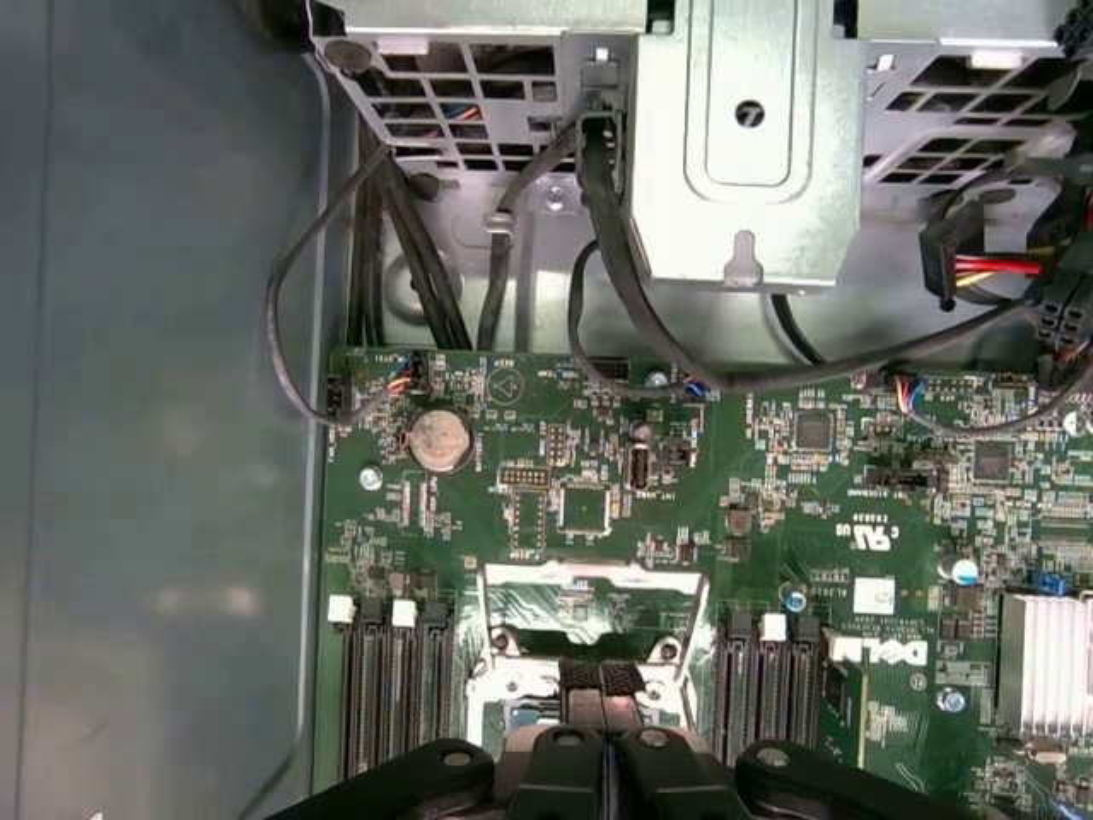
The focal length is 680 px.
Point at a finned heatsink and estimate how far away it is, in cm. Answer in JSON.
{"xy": [1042, 656], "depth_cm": 20.8}
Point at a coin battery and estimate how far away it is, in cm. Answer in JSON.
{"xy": [439, 438], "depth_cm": 22.0}
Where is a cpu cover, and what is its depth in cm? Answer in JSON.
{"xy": [590, 576], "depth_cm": 22.3}
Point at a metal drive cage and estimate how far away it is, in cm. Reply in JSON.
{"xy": [743, 139], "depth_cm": 14.1}
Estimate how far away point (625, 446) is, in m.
0.22
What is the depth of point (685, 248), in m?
0.14
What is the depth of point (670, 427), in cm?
22.3
